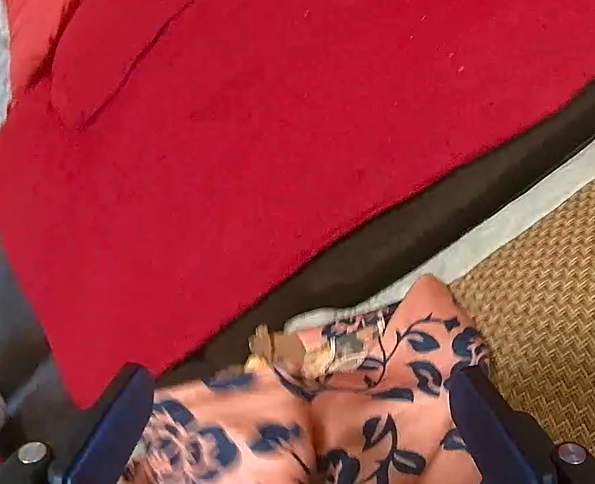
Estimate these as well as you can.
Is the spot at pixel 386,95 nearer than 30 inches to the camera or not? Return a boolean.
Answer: true
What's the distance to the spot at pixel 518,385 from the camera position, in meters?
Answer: 0.21 meters
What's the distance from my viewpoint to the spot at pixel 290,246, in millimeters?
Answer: 399 millimeters
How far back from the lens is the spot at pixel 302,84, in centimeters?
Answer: 38 centimeters
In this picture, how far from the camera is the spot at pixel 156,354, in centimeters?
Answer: 46 centimeters
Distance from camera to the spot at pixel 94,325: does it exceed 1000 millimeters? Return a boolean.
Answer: false
